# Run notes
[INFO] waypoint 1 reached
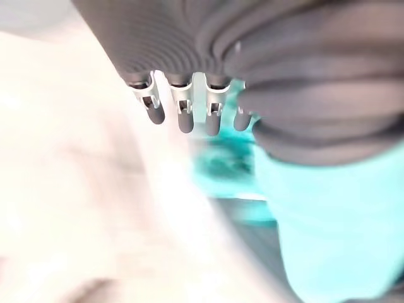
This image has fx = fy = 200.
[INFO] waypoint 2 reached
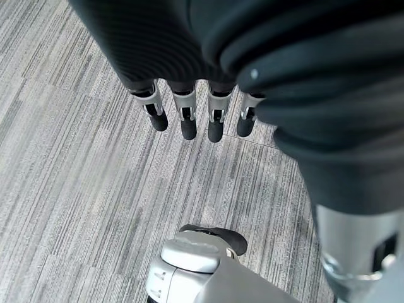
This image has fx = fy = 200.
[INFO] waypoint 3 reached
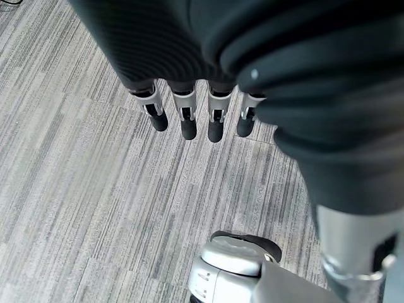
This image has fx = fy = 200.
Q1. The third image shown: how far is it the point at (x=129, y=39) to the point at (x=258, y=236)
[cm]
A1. 53.9

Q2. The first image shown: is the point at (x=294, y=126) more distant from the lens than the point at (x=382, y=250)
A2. Nope

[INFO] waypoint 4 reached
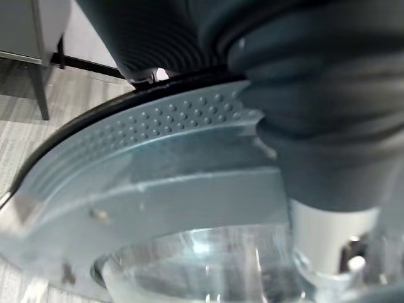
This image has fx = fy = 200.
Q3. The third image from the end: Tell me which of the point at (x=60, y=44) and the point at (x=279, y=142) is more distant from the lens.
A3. point at (x=60, y=44)

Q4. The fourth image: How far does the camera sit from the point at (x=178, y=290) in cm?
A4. 25.5

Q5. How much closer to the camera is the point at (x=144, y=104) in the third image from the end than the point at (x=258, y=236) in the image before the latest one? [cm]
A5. 38.3

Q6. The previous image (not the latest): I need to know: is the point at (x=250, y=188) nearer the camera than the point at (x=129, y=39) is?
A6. Nope

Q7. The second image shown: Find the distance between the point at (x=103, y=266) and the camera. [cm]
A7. 49.8

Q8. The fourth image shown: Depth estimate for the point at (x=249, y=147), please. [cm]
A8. 7.7

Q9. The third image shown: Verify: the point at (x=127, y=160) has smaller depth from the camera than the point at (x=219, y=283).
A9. Nope

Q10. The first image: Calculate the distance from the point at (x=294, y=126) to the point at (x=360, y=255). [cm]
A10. 9.1

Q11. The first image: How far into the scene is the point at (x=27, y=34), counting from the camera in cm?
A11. 22.7

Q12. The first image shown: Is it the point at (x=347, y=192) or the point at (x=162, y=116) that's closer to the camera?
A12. point at (x=347, y=192)

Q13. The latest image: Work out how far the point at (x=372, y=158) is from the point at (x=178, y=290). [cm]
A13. 26.9

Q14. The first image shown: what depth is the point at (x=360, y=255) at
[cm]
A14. 10.8

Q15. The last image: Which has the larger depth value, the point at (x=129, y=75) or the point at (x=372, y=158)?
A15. point at (x=129, y=75)

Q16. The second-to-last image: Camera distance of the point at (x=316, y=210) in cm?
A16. 7.6

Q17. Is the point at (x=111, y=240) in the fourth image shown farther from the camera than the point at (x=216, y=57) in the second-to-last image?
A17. Yep

